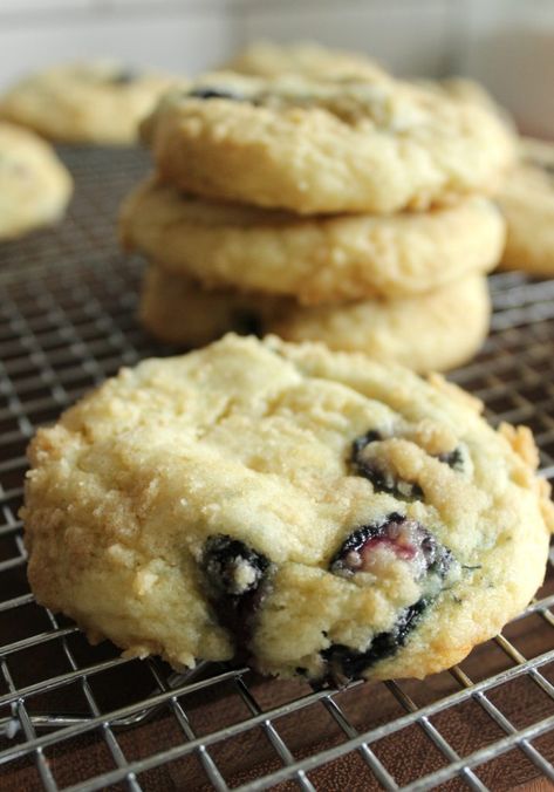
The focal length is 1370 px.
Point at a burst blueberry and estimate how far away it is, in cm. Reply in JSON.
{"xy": [394, 548], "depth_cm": 18.9}
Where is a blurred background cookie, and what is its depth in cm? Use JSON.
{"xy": [333, 325], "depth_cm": 26.7}
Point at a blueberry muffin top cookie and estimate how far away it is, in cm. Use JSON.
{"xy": [313, 246], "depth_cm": 25.5}
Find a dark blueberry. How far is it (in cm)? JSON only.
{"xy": [234, 586], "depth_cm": 18.5}
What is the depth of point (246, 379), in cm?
22.3
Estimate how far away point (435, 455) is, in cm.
20.6
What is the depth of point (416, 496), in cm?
19.9
